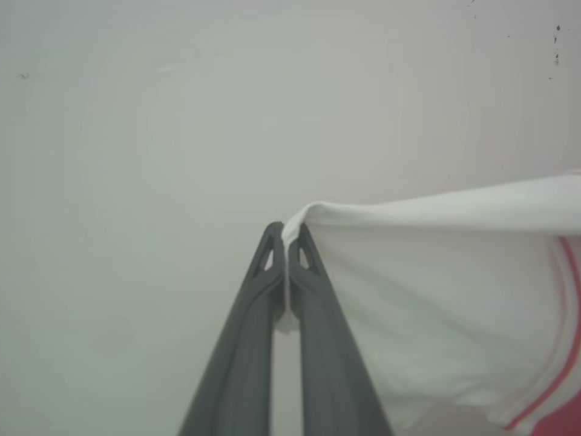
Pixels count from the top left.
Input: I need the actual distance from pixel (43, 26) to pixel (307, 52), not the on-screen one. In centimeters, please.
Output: 28.0 centimeters.
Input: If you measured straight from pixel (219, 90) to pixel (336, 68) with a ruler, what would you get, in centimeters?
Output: 13.0 centimeters.
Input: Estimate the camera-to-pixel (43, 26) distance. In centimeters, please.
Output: 30.2 centimeters.
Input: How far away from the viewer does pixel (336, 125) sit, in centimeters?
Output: 34.8 centimeters.
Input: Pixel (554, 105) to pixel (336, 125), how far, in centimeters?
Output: 25.1 centimeters.
